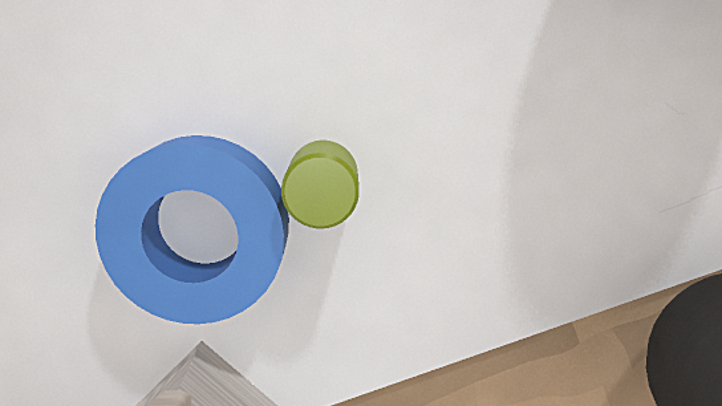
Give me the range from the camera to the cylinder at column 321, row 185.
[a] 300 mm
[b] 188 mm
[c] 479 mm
b
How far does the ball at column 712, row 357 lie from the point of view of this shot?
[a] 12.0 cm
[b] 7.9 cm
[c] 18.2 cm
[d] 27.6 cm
c
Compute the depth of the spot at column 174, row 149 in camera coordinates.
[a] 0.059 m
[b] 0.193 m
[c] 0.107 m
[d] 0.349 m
b
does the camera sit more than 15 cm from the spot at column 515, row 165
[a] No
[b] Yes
b
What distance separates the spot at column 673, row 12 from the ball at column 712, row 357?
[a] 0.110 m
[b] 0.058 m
a
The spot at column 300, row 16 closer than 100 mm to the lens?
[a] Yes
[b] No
b
